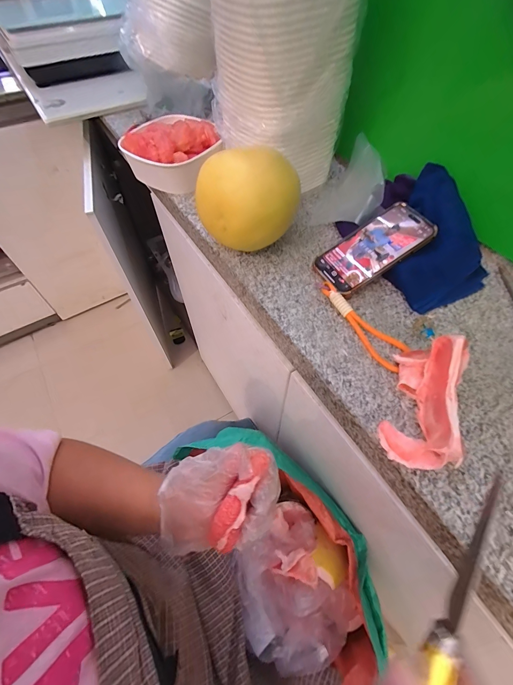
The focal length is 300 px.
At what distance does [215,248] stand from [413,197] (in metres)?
0.29

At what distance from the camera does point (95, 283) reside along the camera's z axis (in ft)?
3.92

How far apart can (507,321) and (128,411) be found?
1.16 meters

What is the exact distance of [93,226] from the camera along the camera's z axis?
1.01 meters

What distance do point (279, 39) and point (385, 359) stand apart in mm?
371

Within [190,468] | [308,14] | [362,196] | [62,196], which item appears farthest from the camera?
[62,196]

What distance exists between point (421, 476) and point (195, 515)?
0.21m

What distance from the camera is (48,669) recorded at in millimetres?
181

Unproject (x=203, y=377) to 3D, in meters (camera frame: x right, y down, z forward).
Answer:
(-0.210, 0.140, 1.198)

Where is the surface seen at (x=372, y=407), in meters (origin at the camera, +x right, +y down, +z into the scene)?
(0.121, 0.068, 0.312)

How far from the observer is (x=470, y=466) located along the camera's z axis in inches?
11.02

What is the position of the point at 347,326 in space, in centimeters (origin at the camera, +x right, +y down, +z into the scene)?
(11.1, -1.9, 36.8)

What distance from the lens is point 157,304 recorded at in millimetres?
1244

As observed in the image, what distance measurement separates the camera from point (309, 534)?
0.53 meters

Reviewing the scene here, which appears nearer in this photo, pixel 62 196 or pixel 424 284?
pixel 424 284

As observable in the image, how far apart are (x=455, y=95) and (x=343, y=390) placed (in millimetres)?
593

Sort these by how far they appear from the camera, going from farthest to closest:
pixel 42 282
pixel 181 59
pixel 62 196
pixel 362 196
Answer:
pixel 42 282 → pixel 62 196 → pixel 181 59 → pixel 362 196

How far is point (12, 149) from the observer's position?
0.75m

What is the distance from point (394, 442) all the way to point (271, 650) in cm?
38.7

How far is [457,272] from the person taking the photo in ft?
1.24

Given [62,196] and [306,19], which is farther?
[62,196]

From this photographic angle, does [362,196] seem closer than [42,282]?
Yes

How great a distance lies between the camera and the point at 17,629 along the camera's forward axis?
18.3 cm
